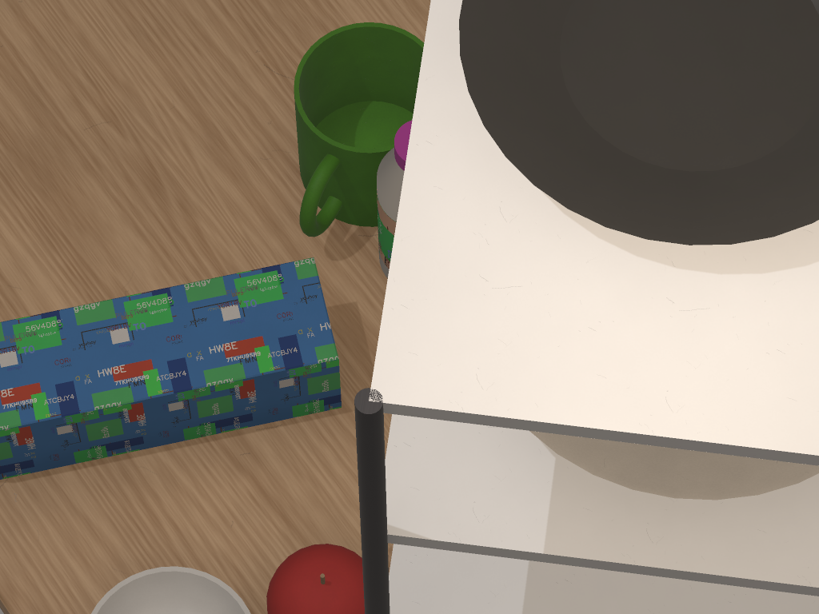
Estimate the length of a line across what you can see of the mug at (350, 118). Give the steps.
Actual size: about 12.0 cm
Endpoints: (335, 218), (365, 22)
Size in pixels = sqrt((365 - 335)^2 + (218 - 22)^2) = 198 px
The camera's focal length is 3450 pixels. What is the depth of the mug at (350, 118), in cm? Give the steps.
Depth = focal length * actual size / size in pixels = 3450 * 12.0 / 198 = 209.1 cm
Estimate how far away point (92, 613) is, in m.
1.960
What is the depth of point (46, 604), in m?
1.984
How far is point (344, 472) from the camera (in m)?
2.019
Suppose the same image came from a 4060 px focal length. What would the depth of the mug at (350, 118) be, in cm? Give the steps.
Depth = focal length * actual size / size in pixels = 4060 * 12.0 / 198 = 246.1 cm
